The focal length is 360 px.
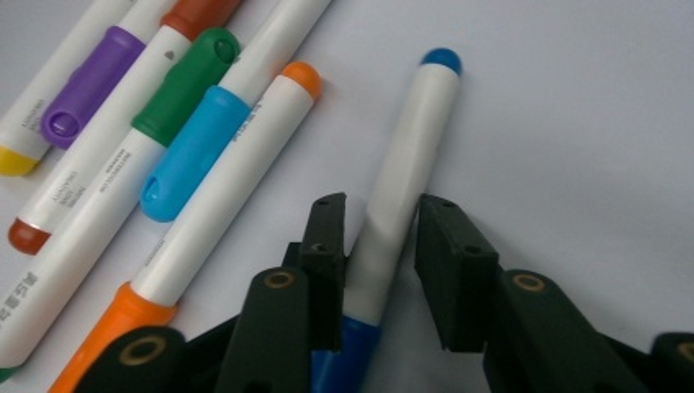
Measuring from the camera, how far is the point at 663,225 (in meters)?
0.107

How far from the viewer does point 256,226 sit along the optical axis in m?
0.120

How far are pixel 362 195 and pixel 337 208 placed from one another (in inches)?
0.81

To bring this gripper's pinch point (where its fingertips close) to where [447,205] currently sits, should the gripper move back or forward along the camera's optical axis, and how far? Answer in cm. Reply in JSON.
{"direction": "back", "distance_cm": 2.4}

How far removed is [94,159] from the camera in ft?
0.389

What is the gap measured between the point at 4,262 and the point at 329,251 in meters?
0.131

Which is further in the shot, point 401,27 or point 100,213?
point 401,27

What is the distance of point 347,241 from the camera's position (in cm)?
10.8

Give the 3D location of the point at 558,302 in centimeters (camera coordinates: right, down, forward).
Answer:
(3.7, 1.8, 6.1)

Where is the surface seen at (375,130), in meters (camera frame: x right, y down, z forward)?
(0.010, -0.023, 0.124)

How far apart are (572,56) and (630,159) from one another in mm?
41

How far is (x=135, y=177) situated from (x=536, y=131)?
134 mm

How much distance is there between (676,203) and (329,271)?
11.2cm

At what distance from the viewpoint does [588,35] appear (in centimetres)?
12.6

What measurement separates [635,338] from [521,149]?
0.063 meters

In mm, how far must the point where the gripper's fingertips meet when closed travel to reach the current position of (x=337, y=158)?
26

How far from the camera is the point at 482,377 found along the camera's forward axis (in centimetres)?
10.2

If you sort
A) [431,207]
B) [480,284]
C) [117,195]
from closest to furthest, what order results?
[480,284]
[431,207]
[117,195]

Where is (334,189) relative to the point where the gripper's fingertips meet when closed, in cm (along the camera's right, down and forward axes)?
(-1.3, -0.9, 0.8)

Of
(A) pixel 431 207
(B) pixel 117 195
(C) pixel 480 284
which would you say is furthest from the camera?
(B) pixel 117 195

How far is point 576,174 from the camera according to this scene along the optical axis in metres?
0.114

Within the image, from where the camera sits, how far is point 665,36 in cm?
12.3

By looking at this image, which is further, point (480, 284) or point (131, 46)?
point (131, 46)

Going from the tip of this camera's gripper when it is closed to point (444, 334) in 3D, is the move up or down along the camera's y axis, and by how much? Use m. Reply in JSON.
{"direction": "down", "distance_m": 0.023}

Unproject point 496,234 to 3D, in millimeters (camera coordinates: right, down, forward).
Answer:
(47, 12, 112)

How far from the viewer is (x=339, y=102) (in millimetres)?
129

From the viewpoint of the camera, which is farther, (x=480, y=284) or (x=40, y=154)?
(x=40, y=154)
